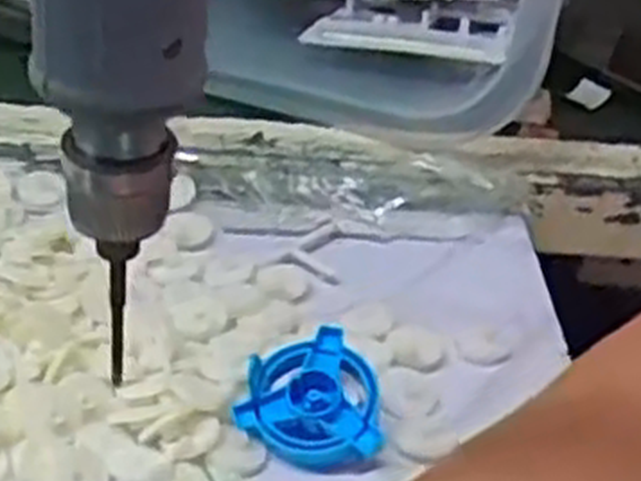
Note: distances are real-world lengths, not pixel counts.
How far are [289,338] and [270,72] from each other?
0.662ft

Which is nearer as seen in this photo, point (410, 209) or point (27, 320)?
point (27, 320)

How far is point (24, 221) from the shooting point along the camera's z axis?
514mm

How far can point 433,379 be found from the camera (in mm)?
452

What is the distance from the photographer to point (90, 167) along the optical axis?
0.22 meters

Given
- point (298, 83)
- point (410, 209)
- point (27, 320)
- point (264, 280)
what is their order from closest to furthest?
point (27, 320), point (264, 280), point (410, 209), point (298, 83)

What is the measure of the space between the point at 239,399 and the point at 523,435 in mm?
165

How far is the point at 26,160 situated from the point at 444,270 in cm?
22.2

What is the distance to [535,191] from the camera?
0.58 metres

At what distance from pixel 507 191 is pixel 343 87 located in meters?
0.11

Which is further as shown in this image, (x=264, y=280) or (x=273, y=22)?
(x=273, y=22)

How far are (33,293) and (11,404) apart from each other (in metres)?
0.07

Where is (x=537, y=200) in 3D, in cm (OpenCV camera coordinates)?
(11.2, -2.1, 57.7)

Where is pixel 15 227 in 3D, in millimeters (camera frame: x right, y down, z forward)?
(-144, -6, 505)

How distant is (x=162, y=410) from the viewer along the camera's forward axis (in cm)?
40.9

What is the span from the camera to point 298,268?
505 millimetres

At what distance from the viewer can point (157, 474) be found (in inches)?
15.15

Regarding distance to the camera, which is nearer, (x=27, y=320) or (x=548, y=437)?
(x=548, y=437)

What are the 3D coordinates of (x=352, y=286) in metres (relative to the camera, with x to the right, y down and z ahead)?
(0.014, 0.021, 0.502)

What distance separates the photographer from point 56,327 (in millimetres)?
438

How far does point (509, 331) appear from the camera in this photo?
0.47 meters

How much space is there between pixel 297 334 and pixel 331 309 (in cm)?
2.6

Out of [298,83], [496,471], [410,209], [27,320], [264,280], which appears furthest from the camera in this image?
[298,83]
